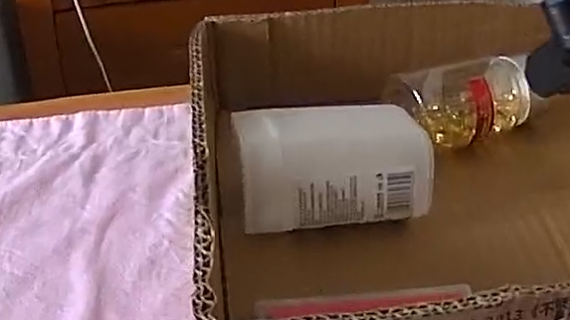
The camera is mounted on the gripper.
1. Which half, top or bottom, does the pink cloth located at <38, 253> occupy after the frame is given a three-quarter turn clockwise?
Bottom
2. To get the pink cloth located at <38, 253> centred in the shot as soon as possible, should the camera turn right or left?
Left
